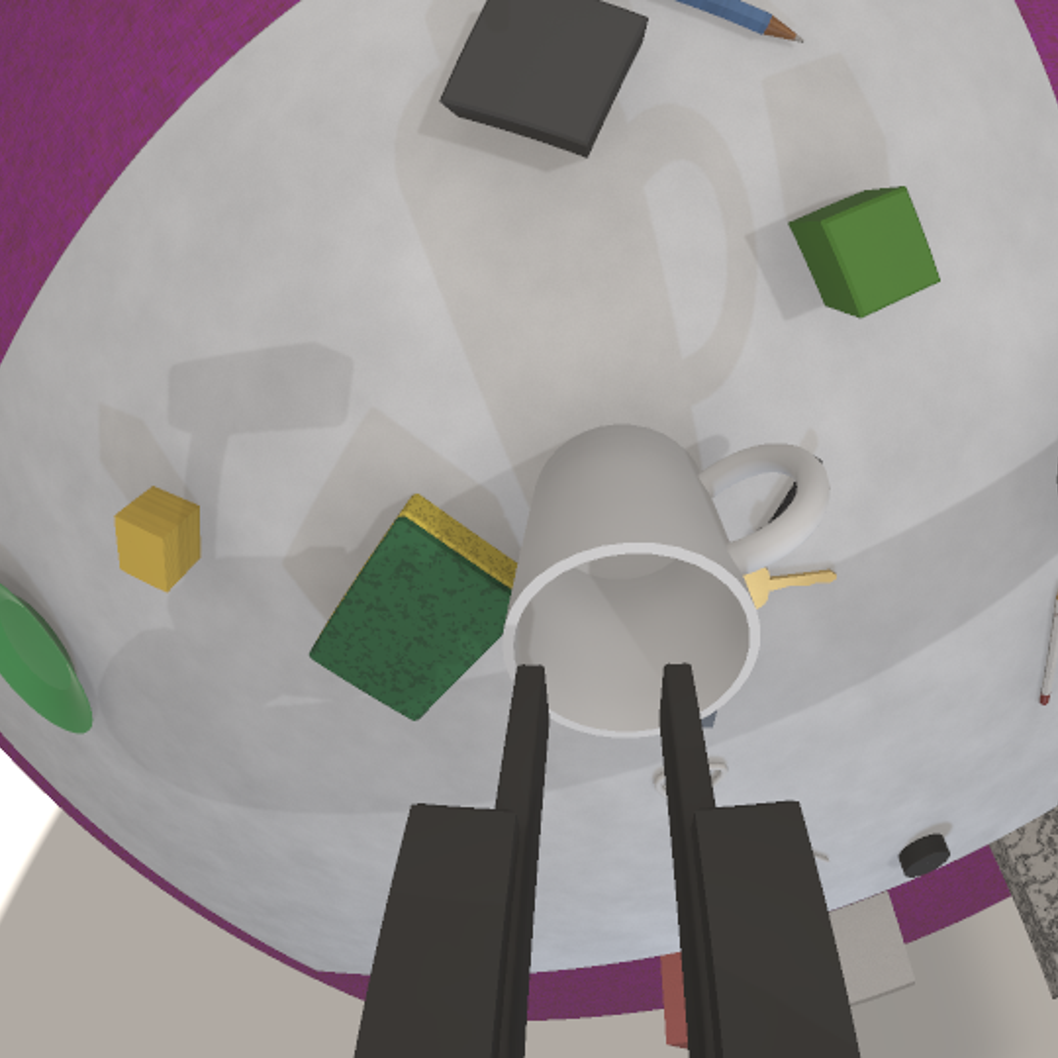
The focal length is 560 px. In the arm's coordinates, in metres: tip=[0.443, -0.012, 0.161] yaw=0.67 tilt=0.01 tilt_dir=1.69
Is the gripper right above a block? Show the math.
Block: at (545, 69)
Spot straight below the gripper: (600, 467)
Offset right in the image ~ -0.015 m
Offset up in the image ~ 0.139 m
Image right, in the arm's axes = (cos(yaw), sin(yaw)) = (cos(0.67), sin(0.67)) = (0.784, 0.621)
Image up, in the arm's axes = (-sin(yaw), cos(yaw)) = (-0.621, 0.784)
Move = offset right * image right + offset up * image up = -0.015 * (0.784, 0.621) + 0.139 * (-0.621, 0.784) = (-0.098, 0.100) m
Target = tip + move = (0.443, -0.012) + (-0.098, 0.100) = (0.345, 0.088) m
Length of the move = sqrt((-0.098)**2 + 0.100**2) = 0.140 m
Lined up (within 0.02 m)? 0.140 >= 0.02, so no
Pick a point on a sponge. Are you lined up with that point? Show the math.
Sponge: at (418, 610)
Spot straight below the gripper: (600, 467)
Offset right in the image ~ -0.074 m
Offset up in the image ~ -0.051 m
Image right, in the arm's axes = (cos(yaw), sin(yaw)) = (cos(0.67), sin(0.67)) = (0.784, 0.621)
Image up, in the arm's axes = (-sin(yaw), cos(yaw)) = (-0.621, 0.784)
Move = offset right * image right + offset up * image up = -0.074 * (0.784, 0.621) + (-0.051) * (-0.621, 0.784) = (-0.026, -0.086) m
Target = tip + move = (0.443, -0.012) + (-0.026, -0.086) = (0.417, -0.098) m
Length of the move = sqrt((-0.026)**2 + (-0.086)**2) = 0.090 m
Lined up (within 0.02 m)? 0.090 >= 0.02, so no
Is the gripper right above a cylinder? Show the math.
Cylinder: at (923, 855)
Spot straight below the gripper: (600, 467)
Offset right in the image ~ 0.272 m
Offset up in the image ~ -0.337 m
Image right, in the arm's axes = (cos(yaw), sin(yaw)) = (cos(0.67), sin(0.67)) = (0.784, 0.621)
Image up, in the arm's axes = (-sin(yaw), cos(yaw)) = (-0.621, 0.784)
Move = offset right * image right + offset up * image up = 0.272 * (0.784, 0.621) + (-0.337) * (-0.621, 0.784) = (0.423, -0.095) m
Target = tip + move = (0.443, -0.012) + (0.423, -0.095) = (0.866, -0.107) m
Length of the move = sqrt(0.423**2 + (-0.095)**2) = 0.434 m
Lined up (within 0.02 m)? 0.434 >= 0.02, so no
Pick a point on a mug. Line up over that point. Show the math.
Mug: at (645, 600)
Spot straight below the gripper: (600, 467)
Offset right in the image ~ 0.018 m
Offset up in the image ~ -0.050 m
Image right, in the arm's axes = (cos(yaw), sin(yaw)) = (cos(0.67), sin(0.67)) = (0.784, 0.621)
Image up, in the arm's axes = (-sin(yaw), cos(yaw)) = (-0.621, 0.784)
Move = offset right * image right + offset up * image up = 0.018 * (0.784, 0.621) + (-0.050) * (-0.621, 0.784) = (0.045, -0.028) m
Target = tip + move = (0.443, -0.012) + (0.045, -0.028) = (0.488, -0.040) m
Length of the move = sqrt(0.045**2 + (-0.028)**2) = 0.053 m
Lined up before the move (within 0.02 m)? 0.053 >= 0.02, so no
